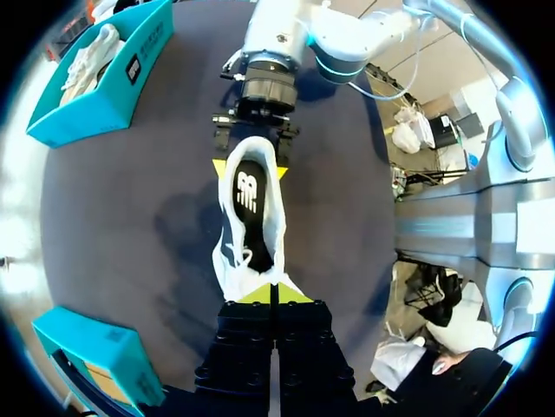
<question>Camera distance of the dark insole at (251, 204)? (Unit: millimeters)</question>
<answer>283 millimeters.</answer>
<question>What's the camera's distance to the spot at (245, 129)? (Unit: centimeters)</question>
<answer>32.2 centimeters.</answer>
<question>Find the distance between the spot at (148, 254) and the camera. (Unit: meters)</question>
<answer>0.261 meters.</answer>
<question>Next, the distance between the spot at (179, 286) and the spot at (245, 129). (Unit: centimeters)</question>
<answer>31.4 centimeters.</answer>
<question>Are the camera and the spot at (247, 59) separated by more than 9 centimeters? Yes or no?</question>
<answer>Yes.</answer>
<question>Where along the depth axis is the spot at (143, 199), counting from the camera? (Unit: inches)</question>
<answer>10.3 inches.</answer>
